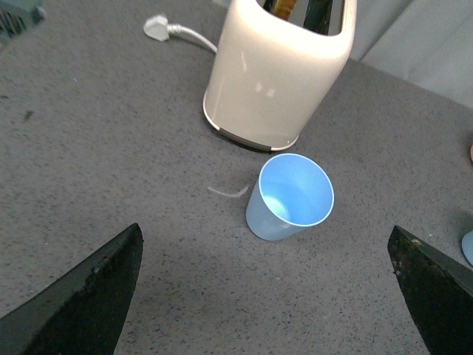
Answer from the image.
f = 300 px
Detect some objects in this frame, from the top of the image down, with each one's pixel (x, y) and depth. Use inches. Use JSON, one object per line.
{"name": "white power plug", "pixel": [157, 26], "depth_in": 17.3}
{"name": "cream utensil holder", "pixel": [270, 74], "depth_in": 11.3}
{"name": "light blue plastic cup", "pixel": [292, 194], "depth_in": 13.4}
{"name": "light blue plastic cup", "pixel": [467, 240], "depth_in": 15.7}

